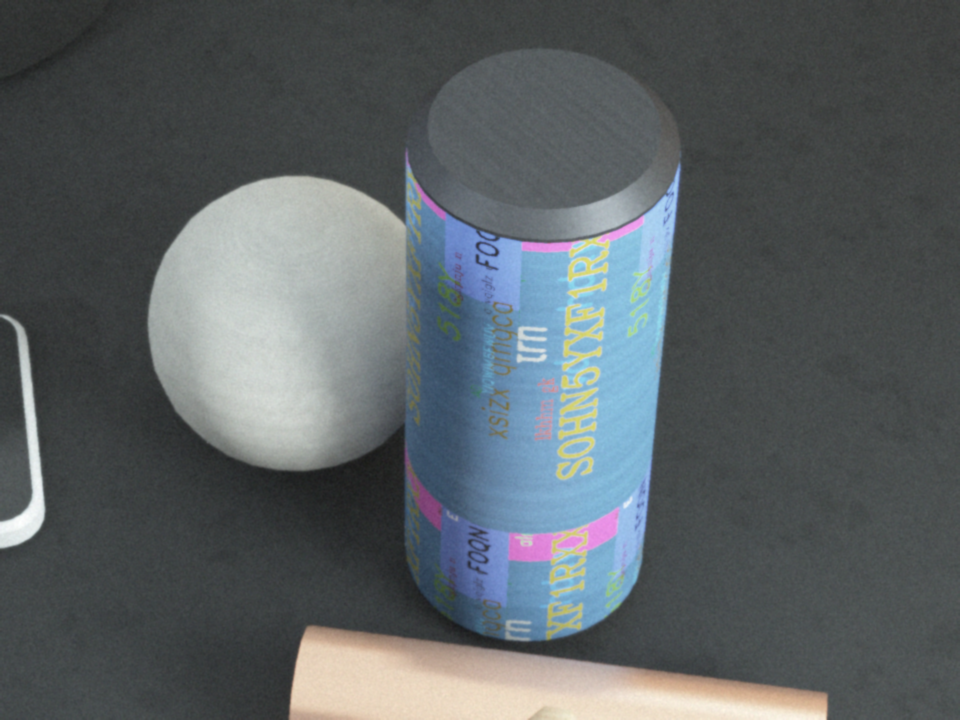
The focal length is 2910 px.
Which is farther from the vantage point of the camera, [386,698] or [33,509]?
[33,509]

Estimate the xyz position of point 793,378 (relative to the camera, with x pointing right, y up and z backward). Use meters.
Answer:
(0.075, -0.004, -0.698)

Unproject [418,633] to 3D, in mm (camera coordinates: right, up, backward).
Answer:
(-14, -61, -645)

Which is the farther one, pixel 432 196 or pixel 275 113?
pixel 275 113

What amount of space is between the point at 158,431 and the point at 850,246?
18.0 cm

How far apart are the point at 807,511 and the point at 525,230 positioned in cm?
15.4

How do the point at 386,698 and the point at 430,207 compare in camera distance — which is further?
the point at 386,698

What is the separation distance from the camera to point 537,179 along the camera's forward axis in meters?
0.550

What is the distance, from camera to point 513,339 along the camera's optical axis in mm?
566

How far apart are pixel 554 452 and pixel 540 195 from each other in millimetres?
66

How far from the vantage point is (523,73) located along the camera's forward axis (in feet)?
1.871

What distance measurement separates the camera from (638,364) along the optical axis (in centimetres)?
58.5

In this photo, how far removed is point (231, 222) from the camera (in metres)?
0.640

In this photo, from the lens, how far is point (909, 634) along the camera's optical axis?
64.7cm

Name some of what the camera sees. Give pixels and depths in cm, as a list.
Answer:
- can [534, 338]: 56.5 cm

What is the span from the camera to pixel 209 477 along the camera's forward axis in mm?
674

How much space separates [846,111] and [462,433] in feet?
0.693

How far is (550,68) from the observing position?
571mm
